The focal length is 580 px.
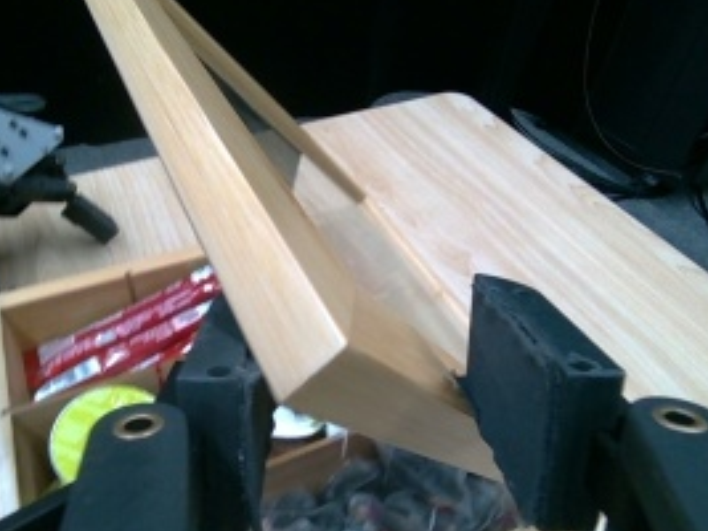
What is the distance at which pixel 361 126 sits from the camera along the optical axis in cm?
60.0

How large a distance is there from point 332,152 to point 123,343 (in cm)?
31.5

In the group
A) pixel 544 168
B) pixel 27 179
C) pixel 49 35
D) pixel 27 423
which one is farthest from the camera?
pixel 49 35

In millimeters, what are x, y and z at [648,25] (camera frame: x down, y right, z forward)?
(-582, 712, 1449)

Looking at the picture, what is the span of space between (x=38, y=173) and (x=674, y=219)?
1.647 m

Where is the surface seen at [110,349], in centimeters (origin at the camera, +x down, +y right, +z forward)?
(4.5, -13.1, 30.2)

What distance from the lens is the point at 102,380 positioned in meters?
0.288

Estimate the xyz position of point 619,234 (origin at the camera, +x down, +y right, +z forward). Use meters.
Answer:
(-0.026, 0.226, 0.506)

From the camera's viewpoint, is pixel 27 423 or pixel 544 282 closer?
pixel 27 423

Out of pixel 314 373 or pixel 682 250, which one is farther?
pixel 682 250

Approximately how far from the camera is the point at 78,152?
4.437 feet

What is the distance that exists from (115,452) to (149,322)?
0.880 ft

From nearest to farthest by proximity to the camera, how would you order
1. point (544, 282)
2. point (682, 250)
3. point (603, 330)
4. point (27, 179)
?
point (27, 179), point (603, 330), point (544, 282), point (682, 250)

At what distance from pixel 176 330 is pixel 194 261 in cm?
4.6

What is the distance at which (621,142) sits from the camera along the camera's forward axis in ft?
5.368

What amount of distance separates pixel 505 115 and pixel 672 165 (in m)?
0.462

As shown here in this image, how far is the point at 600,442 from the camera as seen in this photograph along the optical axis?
71mm

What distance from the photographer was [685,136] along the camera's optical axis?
153.4 centimetres

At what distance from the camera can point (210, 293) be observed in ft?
1.056

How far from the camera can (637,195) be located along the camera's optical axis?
1687 millimetres

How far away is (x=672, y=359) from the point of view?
40.9 cm

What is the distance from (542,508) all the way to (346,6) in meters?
1.455

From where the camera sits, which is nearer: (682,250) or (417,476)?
(417,476)
